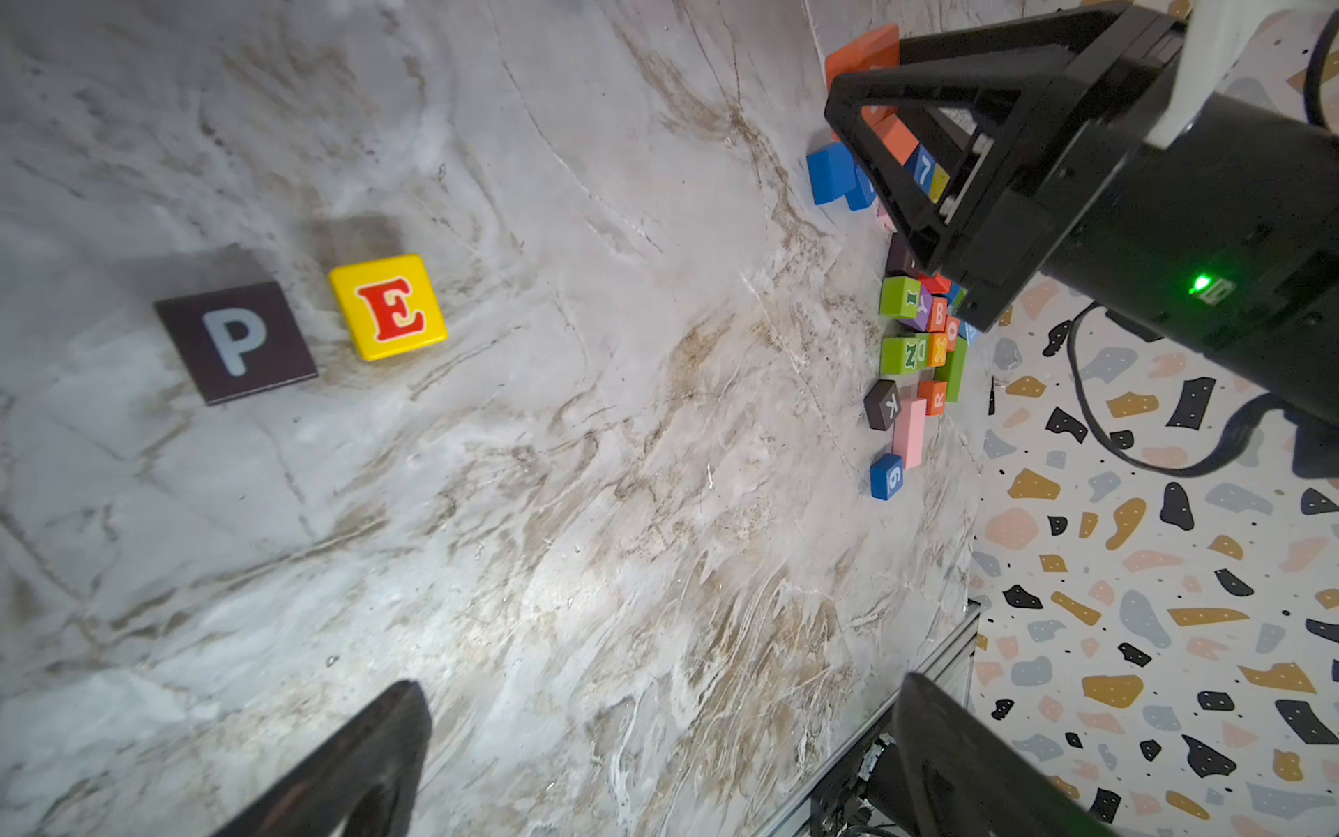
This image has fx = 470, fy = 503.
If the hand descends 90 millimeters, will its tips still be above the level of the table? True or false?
True
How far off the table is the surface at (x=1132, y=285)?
175 millimeters
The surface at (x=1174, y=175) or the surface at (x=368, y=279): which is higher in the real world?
The surface at (x=1174, y=175)
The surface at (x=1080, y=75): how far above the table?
161 millimeters
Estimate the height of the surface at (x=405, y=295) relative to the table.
19 millimeters
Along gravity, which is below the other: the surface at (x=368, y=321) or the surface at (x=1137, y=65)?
The surface at (x=368, y=321)
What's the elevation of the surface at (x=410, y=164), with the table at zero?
0 millimeters
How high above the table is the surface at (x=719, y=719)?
0 millimeters
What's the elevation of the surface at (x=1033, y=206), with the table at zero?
156 millimeters
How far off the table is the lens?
206 millimeters
